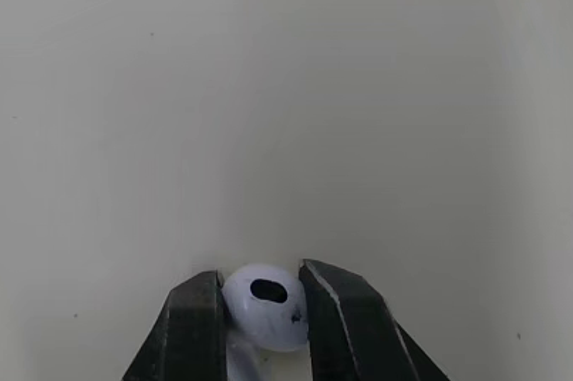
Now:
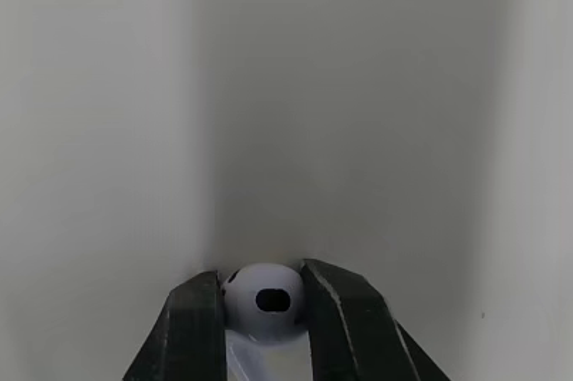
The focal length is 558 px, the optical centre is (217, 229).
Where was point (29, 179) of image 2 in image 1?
[34, 181]
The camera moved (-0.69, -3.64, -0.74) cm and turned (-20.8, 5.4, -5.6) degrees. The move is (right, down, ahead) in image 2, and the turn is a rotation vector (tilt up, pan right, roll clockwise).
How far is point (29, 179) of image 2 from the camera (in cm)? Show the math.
In image 1: (34, 181)
Lens distortion: small
With the camera's turn undone = (34, 181) rotated by (20.8, -5.4, 5.6) degrees = (-35, -71)
Disparity in y = -71 - 179 = -250 px
Pixels from centre = -71 - 229 = -300 px
Depth = (focal length * move down - pixels from centre * move ahead) / disparity = (558 * (-3.64) - (-300) * (-0.74)) / (-250) = (-2031.12 - 222) / (-250) = -2253.12 / (-250) = 9.0 cm
